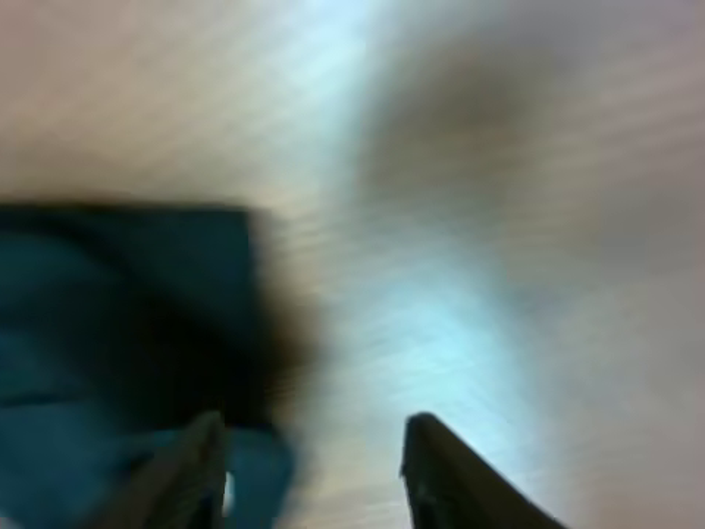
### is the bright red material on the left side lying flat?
The material on the left is dark teal, not bright red.

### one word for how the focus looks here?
Blurry

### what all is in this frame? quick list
Two dark gripper fingers, some dark teal material, and a pale surface with a glare patch.

### What is the distance between the camera and pixel x=472, y=372?
It's roughly 22.2cm from the lens.

### The point seen at x=40, y=338 — depth?
The depth is 19.9cm.

### What distance separates pixel x=257, y=326 from the camera?
About 22.6cm from the camera.

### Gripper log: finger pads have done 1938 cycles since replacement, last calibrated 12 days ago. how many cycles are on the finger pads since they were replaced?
1938 cycles

